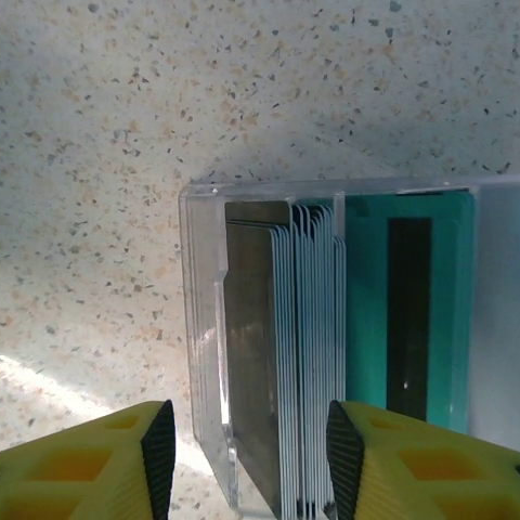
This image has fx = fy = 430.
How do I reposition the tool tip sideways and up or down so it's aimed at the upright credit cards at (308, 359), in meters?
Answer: right by 0.015; up by 0.001
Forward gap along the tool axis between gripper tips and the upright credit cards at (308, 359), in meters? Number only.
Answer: 0.021
